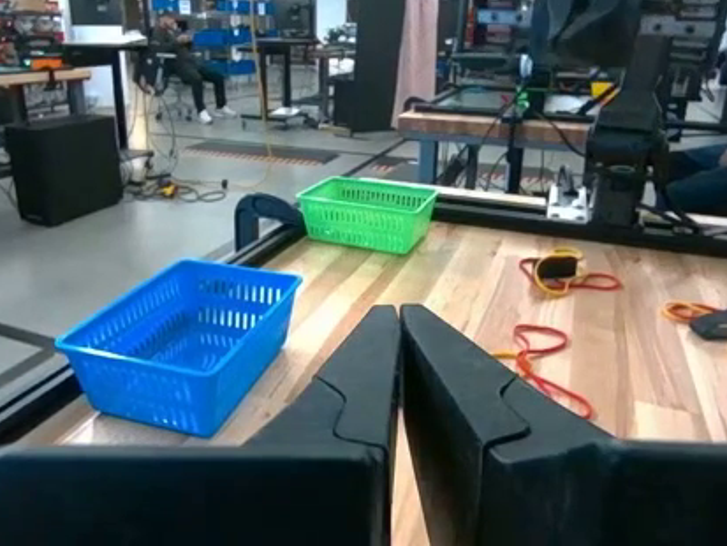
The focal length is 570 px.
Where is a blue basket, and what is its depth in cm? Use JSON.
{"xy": [168, 384], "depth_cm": 33.6}
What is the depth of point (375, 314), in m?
0.100
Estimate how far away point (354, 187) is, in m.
0.759
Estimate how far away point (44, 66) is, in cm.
338.5
